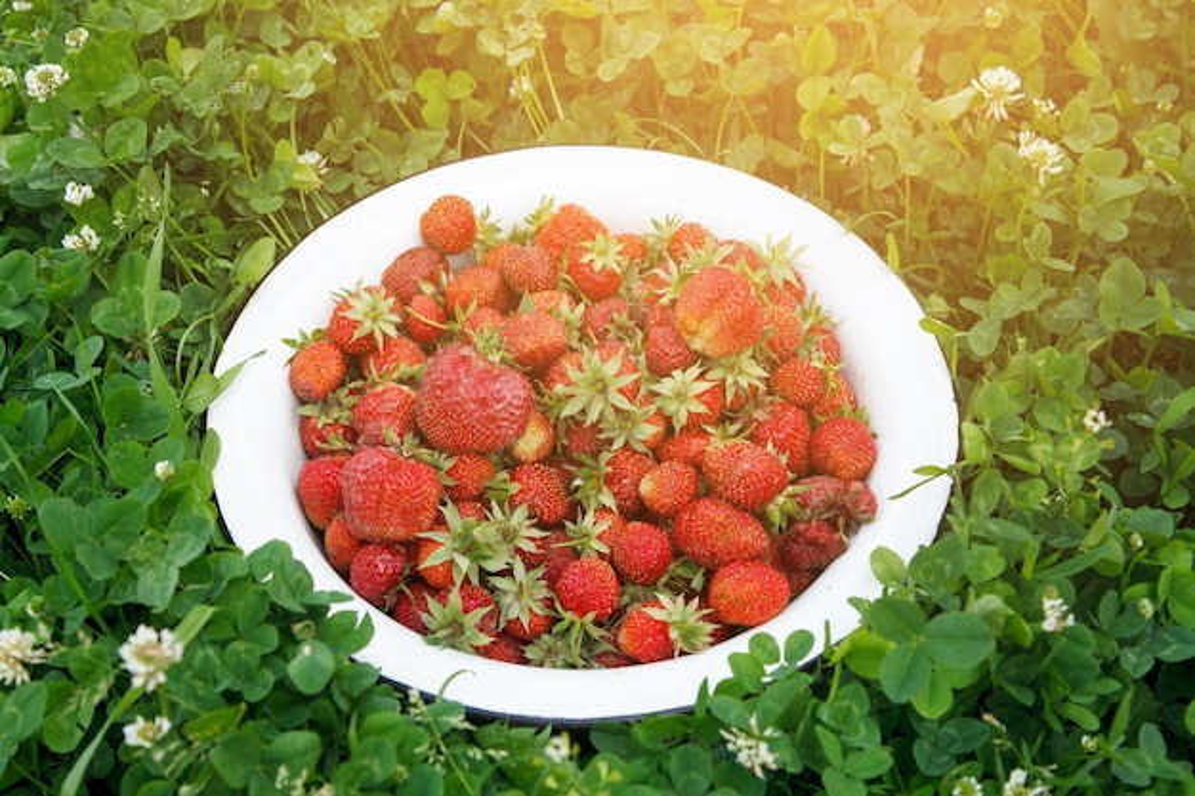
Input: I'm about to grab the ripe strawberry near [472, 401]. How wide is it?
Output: 42 mm
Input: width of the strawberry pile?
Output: 221 mm
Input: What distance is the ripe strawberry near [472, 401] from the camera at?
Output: 725 mm
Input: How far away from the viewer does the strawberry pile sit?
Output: 749 mm
